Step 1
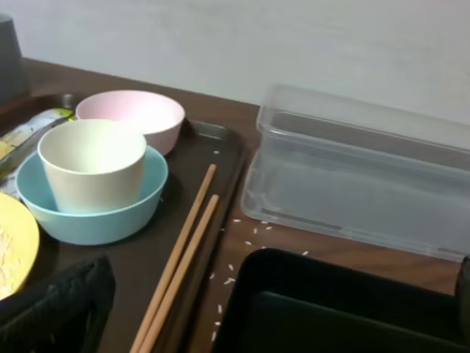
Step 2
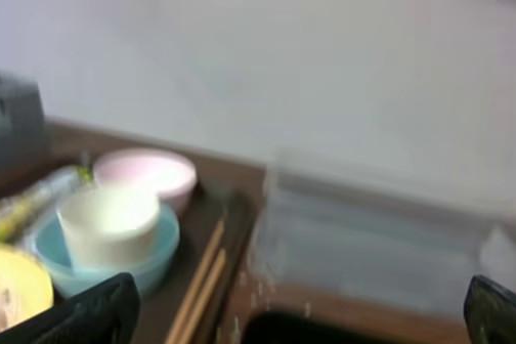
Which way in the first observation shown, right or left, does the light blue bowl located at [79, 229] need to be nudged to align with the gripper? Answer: Right
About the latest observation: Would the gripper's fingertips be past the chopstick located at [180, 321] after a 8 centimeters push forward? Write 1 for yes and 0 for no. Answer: 0
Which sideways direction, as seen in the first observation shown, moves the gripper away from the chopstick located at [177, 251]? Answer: Right
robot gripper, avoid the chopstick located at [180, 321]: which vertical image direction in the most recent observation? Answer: Up
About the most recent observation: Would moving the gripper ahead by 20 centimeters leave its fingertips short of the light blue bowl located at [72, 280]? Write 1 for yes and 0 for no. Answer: 0
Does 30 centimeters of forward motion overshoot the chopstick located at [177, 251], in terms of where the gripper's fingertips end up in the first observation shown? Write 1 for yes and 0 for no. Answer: 1
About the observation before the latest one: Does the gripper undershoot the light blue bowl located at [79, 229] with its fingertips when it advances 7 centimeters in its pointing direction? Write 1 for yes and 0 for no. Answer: 1
